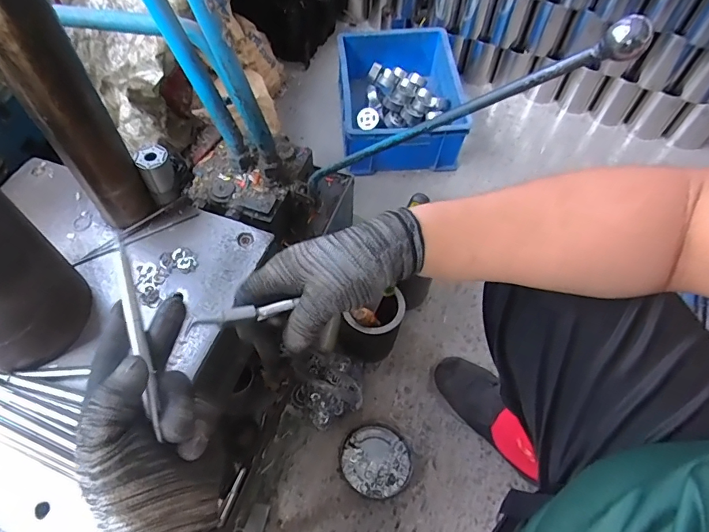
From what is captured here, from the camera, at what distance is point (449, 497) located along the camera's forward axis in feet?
2.57

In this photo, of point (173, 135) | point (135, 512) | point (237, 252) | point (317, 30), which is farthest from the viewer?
point (317, 30)

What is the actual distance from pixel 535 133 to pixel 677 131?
317 mm

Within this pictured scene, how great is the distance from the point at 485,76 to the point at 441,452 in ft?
3.50

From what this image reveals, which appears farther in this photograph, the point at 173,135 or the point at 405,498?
the point at 405,498

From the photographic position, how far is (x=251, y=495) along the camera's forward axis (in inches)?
30.14

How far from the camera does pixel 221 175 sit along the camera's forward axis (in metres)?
0.69

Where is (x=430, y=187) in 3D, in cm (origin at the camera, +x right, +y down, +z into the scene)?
(18.9, -20.2, 118.6)

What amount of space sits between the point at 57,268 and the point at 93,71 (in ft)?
1.31

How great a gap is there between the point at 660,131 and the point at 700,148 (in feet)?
0.33

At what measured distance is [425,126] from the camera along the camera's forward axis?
48.4 centimetres

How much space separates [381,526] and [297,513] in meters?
0.14

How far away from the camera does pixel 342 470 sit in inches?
31.24

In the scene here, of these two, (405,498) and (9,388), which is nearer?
(9,388)

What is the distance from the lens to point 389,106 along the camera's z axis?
3.735 feet

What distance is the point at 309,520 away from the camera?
2.455 ft

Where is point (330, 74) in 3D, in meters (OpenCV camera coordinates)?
(-0.084, -0.603, 1.428)

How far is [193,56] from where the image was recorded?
539 mm

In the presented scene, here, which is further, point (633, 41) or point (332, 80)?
point (332, 80)

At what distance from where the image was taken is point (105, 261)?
0.50 metres

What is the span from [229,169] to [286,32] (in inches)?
34.02

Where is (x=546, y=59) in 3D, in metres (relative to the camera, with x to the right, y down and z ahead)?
(0.493, -0.538, 1.251)

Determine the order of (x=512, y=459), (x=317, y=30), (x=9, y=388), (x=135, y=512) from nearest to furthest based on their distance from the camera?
(x=135, y=512), (x=9, y=388), (x=512, y=459), (x=317, y=30)
